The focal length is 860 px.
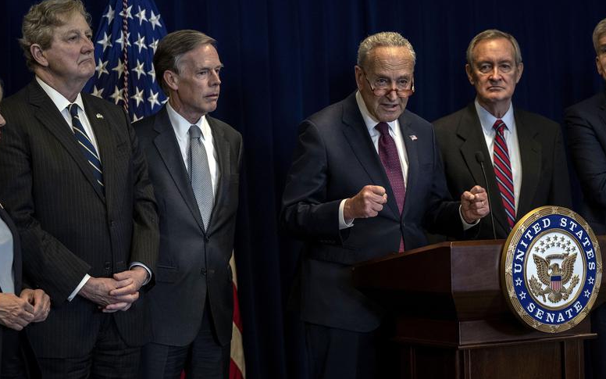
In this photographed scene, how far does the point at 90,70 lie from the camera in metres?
3.11

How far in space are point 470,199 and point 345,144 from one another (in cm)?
52

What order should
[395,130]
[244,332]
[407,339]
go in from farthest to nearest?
[244,332], [395,130], [407,339]

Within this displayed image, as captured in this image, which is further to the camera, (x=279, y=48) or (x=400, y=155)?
(x=279, y=48)

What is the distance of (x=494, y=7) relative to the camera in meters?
5.02

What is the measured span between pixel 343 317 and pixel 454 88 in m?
2.16

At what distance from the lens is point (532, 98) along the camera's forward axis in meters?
5.10

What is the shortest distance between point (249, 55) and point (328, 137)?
125 centimetres

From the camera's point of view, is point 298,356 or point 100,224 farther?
point 298,356

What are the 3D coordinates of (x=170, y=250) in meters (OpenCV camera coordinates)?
(-0.50, 0.23, 3.20)

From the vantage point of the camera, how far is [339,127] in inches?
128

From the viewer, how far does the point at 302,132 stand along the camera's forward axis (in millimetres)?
3281

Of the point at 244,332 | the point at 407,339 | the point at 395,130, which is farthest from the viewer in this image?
the point at 244,332

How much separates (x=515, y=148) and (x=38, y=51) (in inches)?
81.9

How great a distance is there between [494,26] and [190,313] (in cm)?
278

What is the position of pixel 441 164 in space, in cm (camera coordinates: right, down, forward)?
(56, -10, 348)

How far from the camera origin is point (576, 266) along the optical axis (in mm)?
2599

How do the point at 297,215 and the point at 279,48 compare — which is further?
the point at 279,48

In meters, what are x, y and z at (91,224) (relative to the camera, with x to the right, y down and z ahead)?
(-0.72, 0.12, 2.91)

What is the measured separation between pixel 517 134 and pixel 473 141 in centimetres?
23

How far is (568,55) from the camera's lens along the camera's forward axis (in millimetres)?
5179

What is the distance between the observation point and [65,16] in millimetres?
3125

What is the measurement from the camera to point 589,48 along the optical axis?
5.21 metres
